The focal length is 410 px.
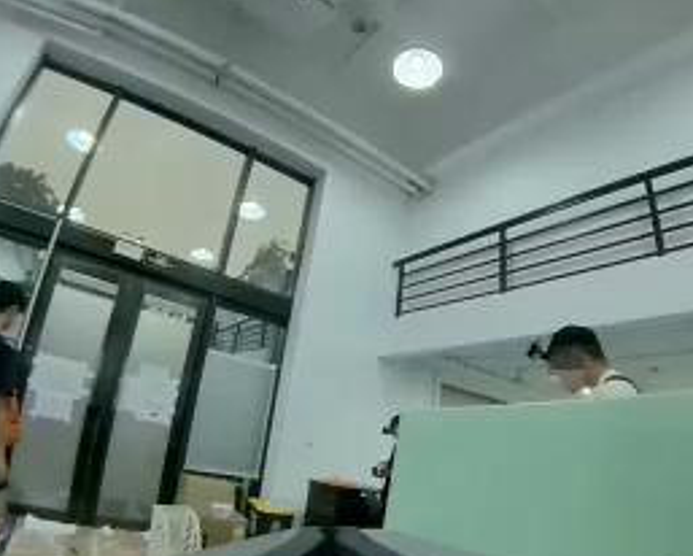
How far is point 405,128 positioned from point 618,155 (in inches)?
111.59

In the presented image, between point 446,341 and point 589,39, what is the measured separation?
132.47 inches

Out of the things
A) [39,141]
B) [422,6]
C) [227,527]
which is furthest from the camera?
[422,6]

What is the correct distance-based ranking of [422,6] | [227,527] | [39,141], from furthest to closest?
[422,6] → [39,141] → [227,527]

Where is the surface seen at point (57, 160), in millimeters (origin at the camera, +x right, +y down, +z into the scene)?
(-2681, -1181, 3293)

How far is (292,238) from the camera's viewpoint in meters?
4.667

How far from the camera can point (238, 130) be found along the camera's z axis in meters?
4.304

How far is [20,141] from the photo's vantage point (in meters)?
3.110

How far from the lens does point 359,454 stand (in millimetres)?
4146

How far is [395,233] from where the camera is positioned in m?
5.192

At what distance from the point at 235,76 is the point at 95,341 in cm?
289.6

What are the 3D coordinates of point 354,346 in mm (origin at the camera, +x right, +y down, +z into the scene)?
(94, 756, 4431)

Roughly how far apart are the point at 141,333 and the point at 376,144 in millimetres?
3520

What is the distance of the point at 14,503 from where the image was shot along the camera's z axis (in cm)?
236.4

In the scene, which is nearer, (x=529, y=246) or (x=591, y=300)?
(x=591, y=300)

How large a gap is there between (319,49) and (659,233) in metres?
3.907

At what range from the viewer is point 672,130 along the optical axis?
2.900m

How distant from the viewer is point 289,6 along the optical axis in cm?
348.8

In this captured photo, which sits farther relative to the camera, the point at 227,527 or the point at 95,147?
the point at 95,147

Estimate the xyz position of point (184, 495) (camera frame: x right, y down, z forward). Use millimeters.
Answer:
(-1294, 1731, 2816)

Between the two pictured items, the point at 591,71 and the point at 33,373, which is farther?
the point at 591,71

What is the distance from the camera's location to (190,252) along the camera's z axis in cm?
386.4

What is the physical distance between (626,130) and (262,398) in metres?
4.297
